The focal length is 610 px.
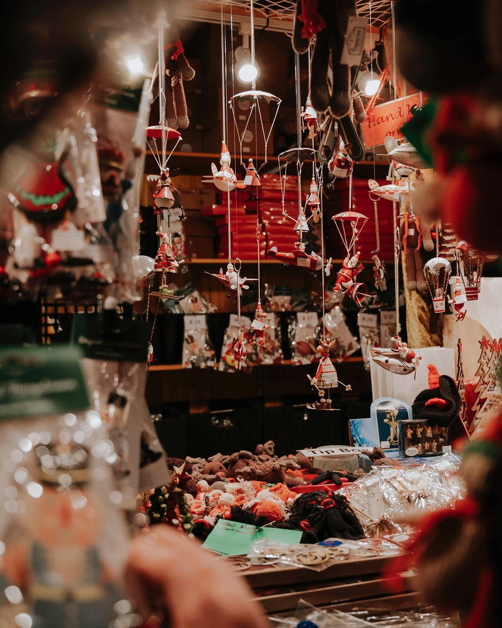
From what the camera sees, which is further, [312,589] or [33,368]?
[312,589]

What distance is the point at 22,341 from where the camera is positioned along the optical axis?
653mm

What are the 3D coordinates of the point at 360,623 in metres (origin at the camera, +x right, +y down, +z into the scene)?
(0.20, 0.56, 1.11)

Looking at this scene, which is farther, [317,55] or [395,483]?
[395,483]

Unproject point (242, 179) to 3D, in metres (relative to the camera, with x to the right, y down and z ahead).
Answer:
(-0.06, -0.96, 4.34)

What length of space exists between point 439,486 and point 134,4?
1.63 meters

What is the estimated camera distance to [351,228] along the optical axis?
4562 millimetres

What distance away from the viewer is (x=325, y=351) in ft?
9.48

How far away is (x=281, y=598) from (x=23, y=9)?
1.07 m

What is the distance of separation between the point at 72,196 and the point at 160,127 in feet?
5.46

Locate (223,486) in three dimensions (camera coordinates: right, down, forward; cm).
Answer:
(-10, 65, 229)

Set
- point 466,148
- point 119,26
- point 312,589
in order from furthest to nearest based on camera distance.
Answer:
point 312,589 → point 119,26 → point 466,148

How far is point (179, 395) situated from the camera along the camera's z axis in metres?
4.46

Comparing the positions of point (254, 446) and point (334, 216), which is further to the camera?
point (254, 446)

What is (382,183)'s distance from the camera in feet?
16.0

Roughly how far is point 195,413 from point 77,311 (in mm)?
3487

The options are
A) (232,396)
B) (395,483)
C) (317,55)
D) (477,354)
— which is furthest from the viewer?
(232,396)

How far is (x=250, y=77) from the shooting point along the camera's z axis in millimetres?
2947

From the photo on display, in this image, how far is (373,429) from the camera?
292cm

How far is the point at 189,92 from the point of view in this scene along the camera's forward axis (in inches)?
173

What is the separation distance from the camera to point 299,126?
3004mm

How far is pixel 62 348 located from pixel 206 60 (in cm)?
416

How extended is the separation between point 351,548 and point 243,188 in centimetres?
322
